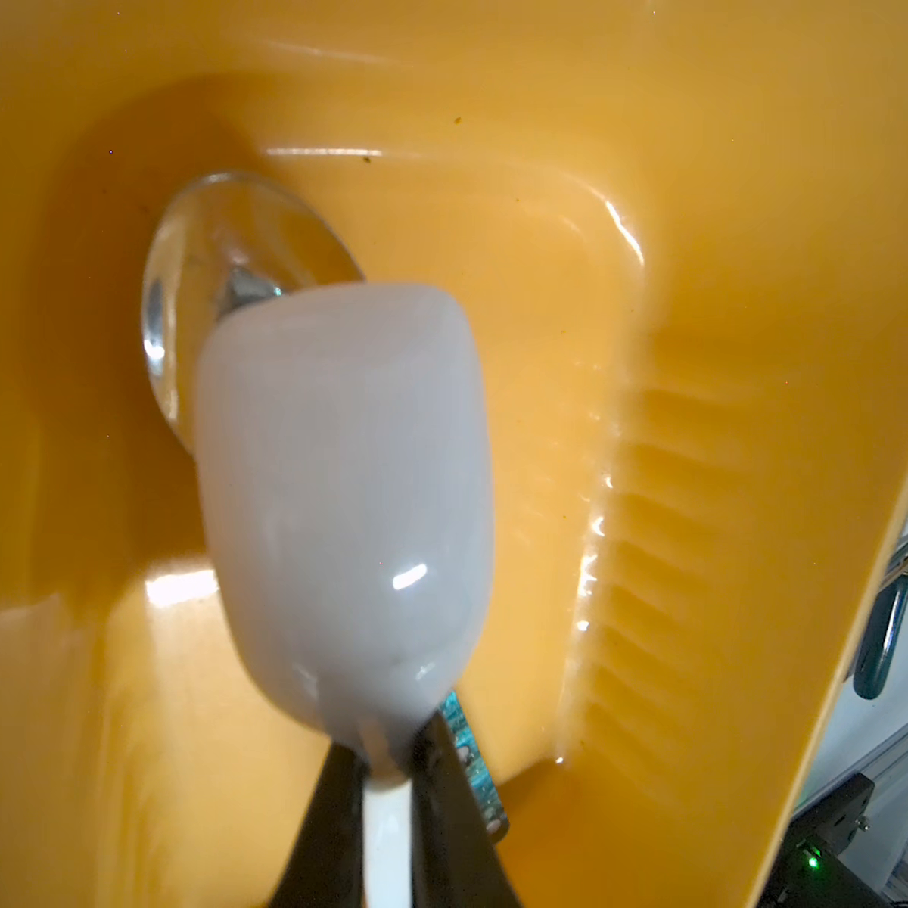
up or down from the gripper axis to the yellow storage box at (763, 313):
up
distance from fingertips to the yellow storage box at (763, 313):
11.8 centimetres
